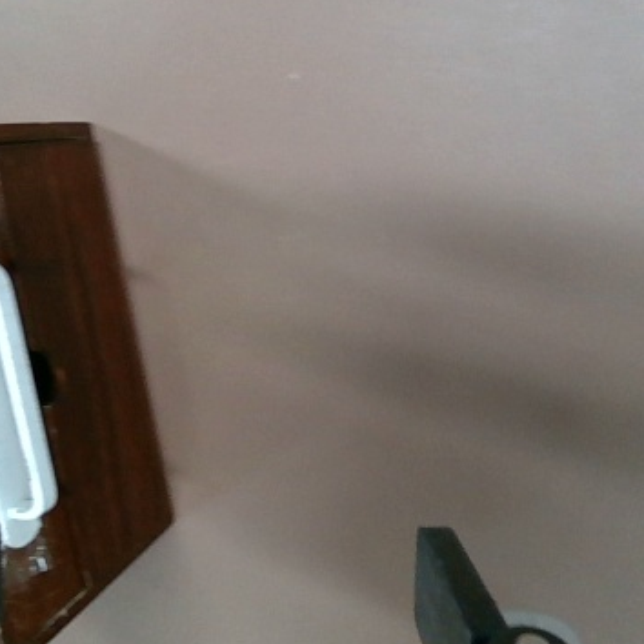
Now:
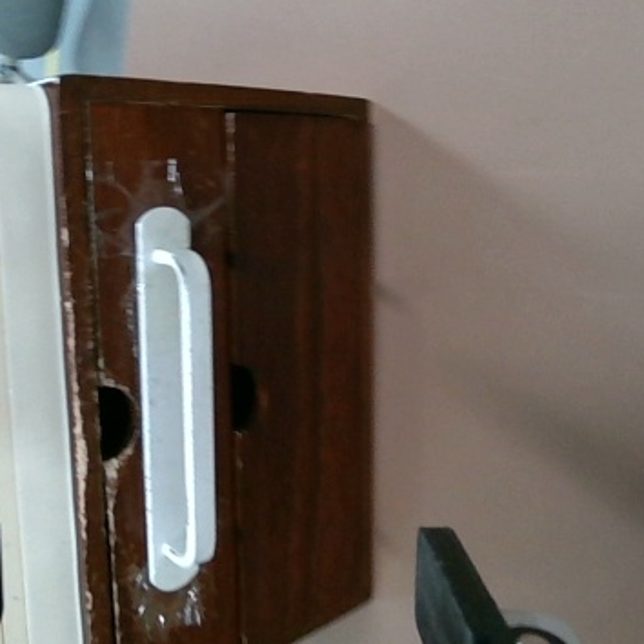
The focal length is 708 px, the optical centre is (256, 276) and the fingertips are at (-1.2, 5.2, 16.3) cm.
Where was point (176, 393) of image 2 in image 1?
out of view
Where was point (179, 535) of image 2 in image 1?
[24, 497]
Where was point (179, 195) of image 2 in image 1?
out of view
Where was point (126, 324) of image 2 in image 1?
out of view
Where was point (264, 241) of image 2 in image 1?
[36, 246]
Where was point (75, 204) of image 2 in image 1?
out of view
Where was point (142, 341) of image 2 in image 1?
out of view
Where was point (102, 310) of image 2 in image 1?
out of view
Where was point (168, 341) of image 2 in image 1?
out of view
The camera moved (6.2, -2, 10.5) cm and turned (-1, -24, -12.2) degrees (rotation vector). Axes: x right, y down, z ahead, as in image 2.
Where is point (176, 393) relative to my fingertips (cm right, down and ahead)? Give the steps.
Match in image 1: out of view, so can't triangulate
Depth ≈ 36.6 cm
Right of the camera = (x - centre x) * depth / focal length = (176 - 256) * 36.6 / 708 = -4.1 cm
Down from the camera = (y - centre y) * depth / focal length = (393 - 276) * 36.6 / 708 = 6.0 cm
From the fingertips = (right, down, depth) - fingertips = (-4.1, 6.0, 36.6) - (-1.2, 5.2, 16.3) = (-2.9, 0.8, 20.3) cm
Is that point where the fingertips would close? no
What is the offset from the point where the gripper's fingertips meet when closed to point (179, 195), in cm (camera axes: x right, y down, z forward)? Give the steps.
Match in image 1: out of view, so can't triangulate
Depth ≈ 36.9 cm
Right of the camera = (x - centre x) * depth / focal length = (179 - 256) * 36.9 / 708 = -4.0 cm
Down from the camera = (y - centre y) * depth / focal length = (195 - 276) * 36.9 / 708 = -4.2 cm
From the fingertips = (right, down, depth) - fingertips = (-4.0, -4.2, 36.9) - (-1.2, 5.2, 16.3) = (-2.8, -9.4, 20.6) cm
Is that point where the fingertips would close? no
